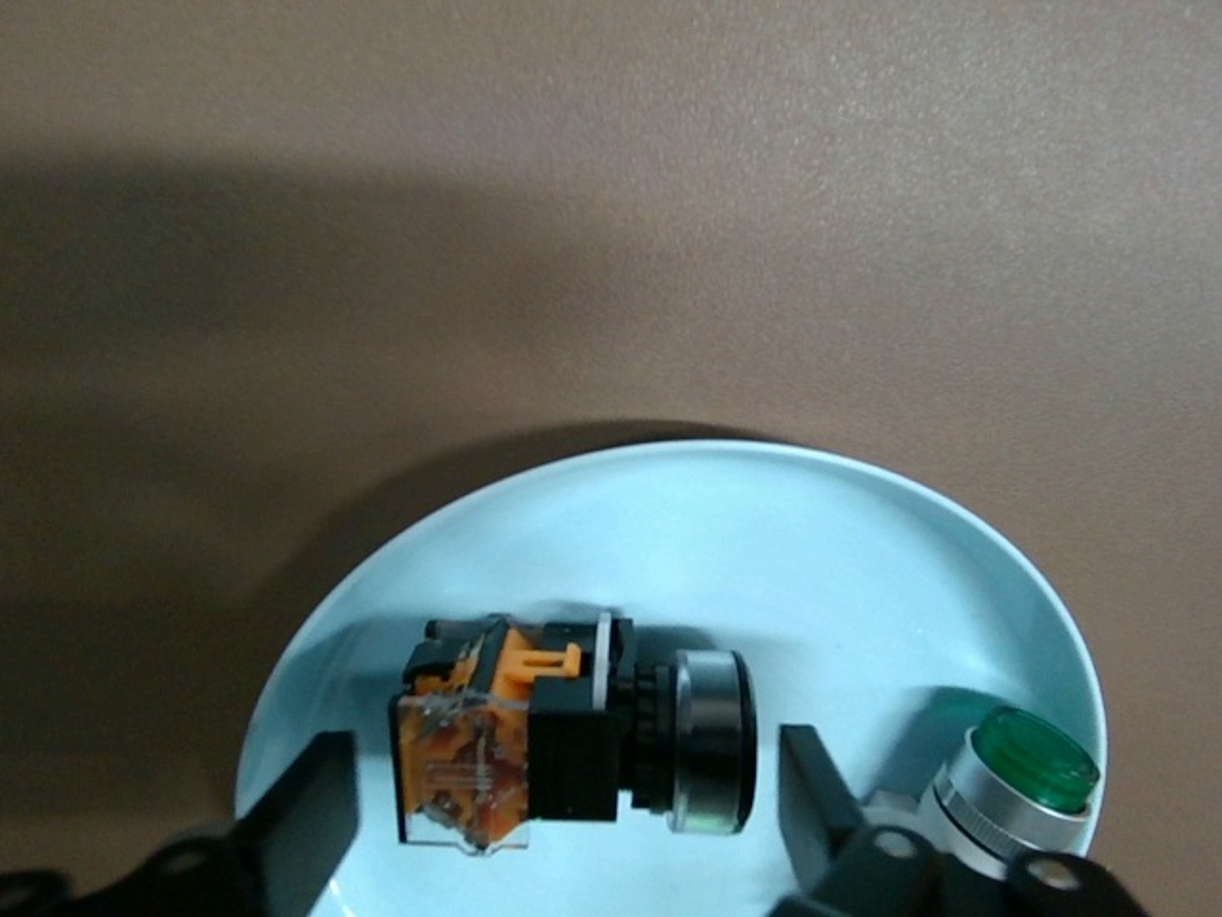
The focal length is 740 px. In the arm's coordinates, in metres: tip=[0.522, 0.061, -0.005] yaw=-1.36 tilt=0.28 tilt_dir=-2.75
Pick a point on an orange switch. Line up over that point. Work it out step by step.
Orange switch: pixel (573, 736)
Where the gripper would land: (570, 742)
Gap right in the image ~ 0.002 m
Gap up in the image ~ 0.026 m
Image right, in the arm's axes = (cos(yaw), sin(yaw)) = (cos(-1.36), sin(-1.36)) = (0.209, -0.978)
Image up, in the arm's axes = (-sin(yaw), cos(yaw)) = (0.978, 0.209)
Move = gap right * image right + gap up * image up = 0.002 * (0.209, -0.978) + 0.026 * (0.978, 0.209) = (0.026, 0.003) m
New position = tip + move = (0.522, 0.061) + (0.026, 0.003) = (0.548, 0.064) m
Length of the move = sqrt(0.026**2 + 0.003**2) = 0.026 m
Lined up already (within 0.02 m)? 0.026 >= 0.02, so no
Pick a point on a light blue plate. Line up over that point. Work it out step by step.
Light blue plate: pixel (839, 574)
Where the gripper would land: (570, 742)
Gap right in the image ~ 0.057 m
Gap up in the image ~ 0.041 m
Image right, in the arm's axes = (cos(yaw), sin(yaw)) = (cos(-1.36), sin(-1.36)) = (0.209, -0.978)
Image up, in the arm's axes = (-sin(yaw), cos(yaw)) = (0.978, 0.209)
Move = gap right * image right + gap up * image up = 0.057 * (0.209, -0.978) + 0.041 * (0.978, 0.209) = (0.052, -0.047) m
New position = tip + move = (0.522, 0.061) + (0.052, -0.047) = (0.574, 0.014) m
Length of the move = sqrt(0.052**2 + (-0.047)**2) = 0.070 m
Lined up already (within 0.02 m)? 0.070 >= 0.02, so no
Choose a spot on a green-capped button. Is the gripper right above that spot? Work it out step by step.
Green-capped button: pixel (1022, 763)
Where the gripper would land: (570, 742)
Gap right in the image ~ 0.094 m
Gap up in the image ~ 0.003 m
Image right, in the arm's axes = (cos(yaw), sin(yaw)) = (cos(-1.36), sin(-1.36)) = (0.209, -0.978)
Image up, in the arm's axes = (-sin(yaw), cos(yaw)) = (0.978, 0.209)
Move = gap right * image right + gap up * image up = 0.094 * (0.209, -0.978) + 0.003 * (0.978, 0.209) = (0.023, -0.091) m
New position = tip + move = (0.522, 0.061) + (0.023, -0.091) = (0.545, -0.030) m
Length of the move = sqrt(0.023**2 + (-0.091)**2) = 0.094 m
Lined up (within 0.02 m)? 0.094 >= 0.02, so no
